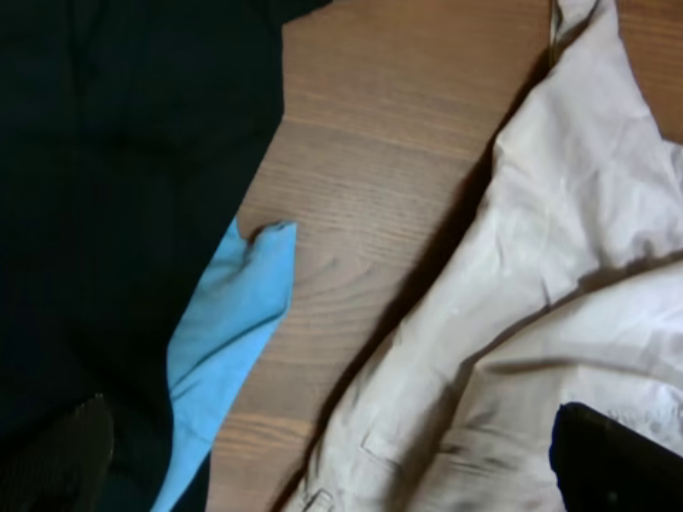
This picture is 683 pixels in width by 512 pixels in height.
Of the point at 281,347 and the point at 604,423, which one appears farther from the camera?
the point at 281,347

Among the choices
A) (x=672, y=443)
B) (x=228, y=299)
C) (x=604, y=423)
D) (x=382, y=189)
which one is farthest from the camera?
(x=672, y=443)

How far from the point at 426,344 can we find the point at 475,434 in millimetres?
80

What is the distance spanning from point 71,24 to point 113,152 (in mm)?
79

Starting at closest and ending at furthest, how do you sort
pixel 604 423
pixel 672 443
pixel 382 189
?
pixel 604 423, pixel 382 189, pixel 672 443

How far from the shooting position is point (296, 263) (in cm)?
33.1

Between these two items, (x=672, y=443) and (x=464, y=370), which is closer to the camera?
(x=464, y=370)

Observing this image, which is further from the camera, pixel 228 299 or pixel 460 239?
pixel 460 239

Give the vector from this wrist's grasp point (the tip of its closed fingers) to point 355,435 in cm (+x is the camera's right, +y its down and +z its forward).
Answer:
(1.2, 10.2, 25.2)

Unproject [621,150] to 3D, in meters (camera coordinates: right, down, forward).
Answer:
(0.212, -0.081, 0.351)

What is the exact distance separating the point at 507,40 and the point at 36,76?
0.326 meters

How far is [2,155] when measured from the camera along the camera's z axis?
272 millimetres

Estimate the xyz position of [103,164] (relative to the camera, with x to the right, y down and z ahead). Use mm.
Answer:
(-149, -57, 286)

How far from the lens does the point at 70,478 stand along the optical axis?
0.266 ft

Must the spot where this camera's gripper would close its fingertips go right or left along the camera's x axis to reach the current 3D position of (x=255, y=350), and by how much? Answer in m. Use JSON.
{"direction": "left", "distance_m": 0.058}

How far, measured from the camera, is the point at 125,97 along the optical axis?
288 millimetres

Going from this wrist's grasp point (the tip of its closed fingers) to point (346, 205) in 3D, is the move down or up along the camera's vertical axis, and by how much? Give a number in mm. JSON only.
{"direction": "up", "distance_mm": 71}

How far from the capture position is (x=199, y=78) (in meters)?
0.298

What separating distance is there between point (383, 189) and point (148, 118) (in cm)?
16.6

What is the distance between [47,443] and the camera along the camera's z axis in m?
0.074

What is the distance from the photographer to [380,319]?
0.346 meters

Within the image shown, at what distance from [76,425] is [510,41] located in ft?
1.241

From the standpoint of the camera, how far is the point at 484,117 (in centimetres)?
35.3

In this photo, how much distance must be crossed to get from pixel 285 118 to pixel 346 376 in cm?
19.2

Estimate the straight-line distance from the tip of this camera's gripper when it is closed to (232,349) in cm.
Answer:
23.6

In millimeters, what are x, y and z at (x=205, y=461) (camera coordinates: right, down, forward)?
(-96, 145, 323)

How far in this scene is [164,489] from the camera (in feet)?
1.013
